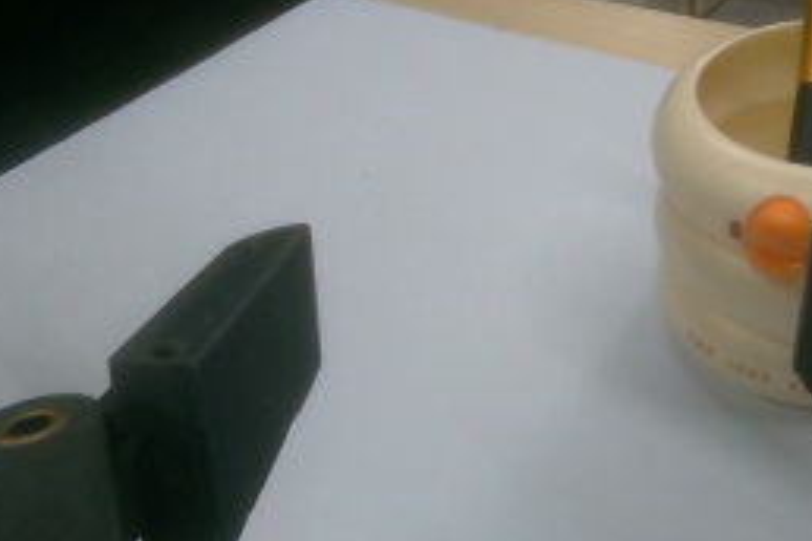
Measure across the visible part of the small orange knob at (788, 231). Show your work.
Real size ≈ 1.8 cm
Edges: (754, 262), (808, 214)
Apparent size = sqrt((808 - 754)^2 + (262 - 214)^2) = 72 px
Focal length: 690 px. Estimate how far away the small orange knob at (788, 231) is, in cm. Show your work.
Distance = focal length * real size / apparent size = 690 * 1.8 / 72 = 17.2 cm
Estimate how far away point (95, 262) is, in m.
0.361
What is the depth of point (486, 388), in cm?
26.0
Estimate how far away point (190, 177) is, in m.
0.405
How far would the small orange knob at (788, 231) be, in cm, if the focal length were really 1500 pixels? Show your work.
Distance = focal length * real size / apparent size = 1500 * 1.8 / 72 = 37.5 cm
